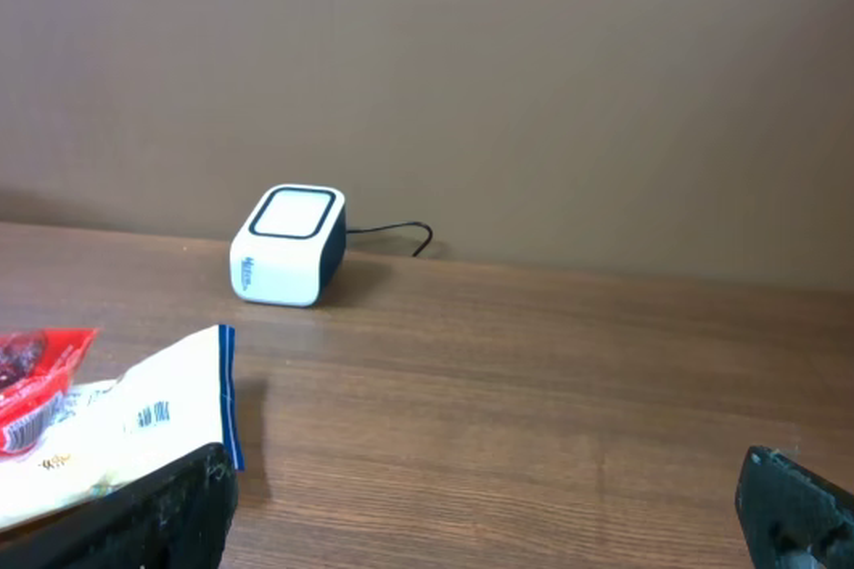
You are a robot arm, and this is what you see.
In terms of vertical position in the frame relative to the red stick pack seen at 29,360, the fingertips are further down.
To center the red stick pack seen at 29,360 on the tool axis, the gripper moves 279 millimetres to the left and 105 millimetres down.
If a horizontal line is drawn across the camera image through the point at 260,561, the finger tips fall above it.
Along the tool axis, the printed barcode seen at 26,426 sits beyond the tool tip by 147 millimetres.
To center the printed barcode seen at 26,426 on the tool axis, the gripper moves 250 millimetres to the left and 118 millimetres down.
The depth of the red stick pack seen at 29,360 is 314 millimetres.
